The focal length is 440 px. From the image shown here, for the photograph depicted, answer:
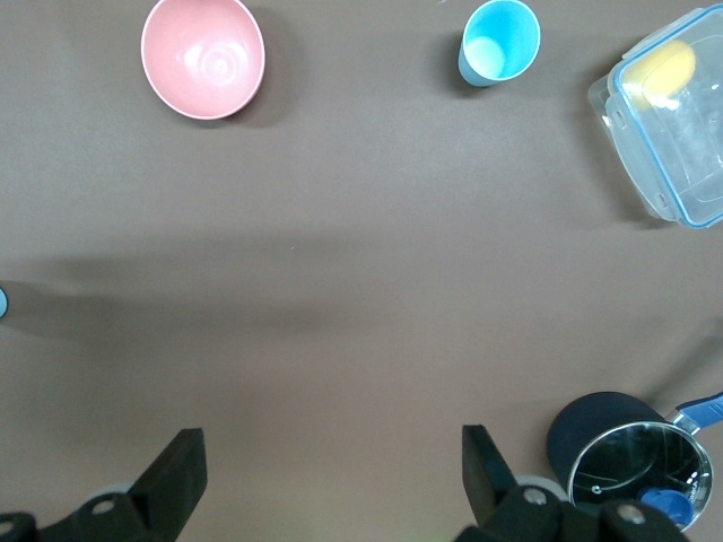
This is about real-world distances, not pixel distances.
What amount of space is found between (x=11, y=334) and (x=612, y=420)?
2.597 feet

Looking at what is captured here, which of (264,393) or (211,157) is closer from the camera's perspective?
(211,157)

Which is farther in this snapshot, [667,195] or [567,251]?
[567,251]

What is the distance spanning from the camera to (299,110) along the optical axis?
0.527 metres

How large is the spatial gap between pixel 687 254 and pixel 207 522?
76.5cm

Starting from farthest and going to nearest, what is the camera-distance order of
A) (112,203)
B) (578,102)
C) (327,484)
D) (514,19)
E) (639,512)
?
(327,484) > (112,203) > (578,102) > (514,19) > (639,512)

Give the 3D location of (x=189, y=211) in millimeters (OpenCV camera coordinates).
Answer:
(-222, -78, 554)

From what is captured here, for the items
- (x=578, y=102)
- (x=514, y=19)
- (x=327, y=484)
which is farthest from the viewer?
(x=327, y=484)

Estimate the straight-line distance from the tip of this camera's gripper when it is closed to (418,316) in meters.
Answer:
0.421

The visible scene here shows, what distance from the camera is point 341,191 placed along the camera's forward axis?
1.788 ft

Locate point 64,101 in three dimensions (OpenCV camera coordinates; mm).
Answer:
(-366, -210, 530)

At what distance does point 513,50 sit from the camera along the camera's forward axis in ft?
1.595

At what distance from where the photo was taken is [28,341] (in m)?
0.593

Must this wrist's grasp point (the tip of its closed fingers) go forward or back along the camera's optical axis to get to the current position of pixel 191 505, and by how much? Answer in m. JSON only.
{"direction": "back", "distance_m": 0.025}

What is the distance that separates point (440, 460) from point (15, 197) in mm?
666

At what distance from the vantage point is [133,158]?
54.2cm

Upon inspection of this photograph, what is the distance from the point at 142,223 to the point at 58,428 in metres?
0.332

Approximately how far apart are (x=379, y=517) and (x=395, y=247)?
1.321 ft

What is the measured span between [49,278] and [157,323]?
6.05 inches

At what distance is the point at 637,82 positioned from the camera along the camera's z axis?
0.447 meters

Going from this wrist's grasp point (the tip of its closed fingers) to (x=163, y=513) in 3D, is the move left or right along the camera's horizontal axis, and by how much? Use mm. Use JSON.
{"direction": "left", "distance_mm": 44}

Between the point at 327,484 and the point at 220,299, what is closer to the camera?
the point at 220,299

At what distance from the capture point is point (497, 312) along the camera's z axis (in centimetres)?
57.3

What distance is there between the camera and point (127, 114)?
0.531 metres

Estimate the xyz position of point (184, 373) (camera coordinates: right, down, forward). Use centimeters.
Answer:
(-24.7, 13.8, 59.9)

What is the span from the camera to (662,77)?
0.451 metres

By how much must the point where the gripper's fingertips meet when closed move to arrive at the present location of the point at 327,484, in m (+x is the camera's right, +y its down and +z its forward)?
(-0.043, 0.248, 0.467)
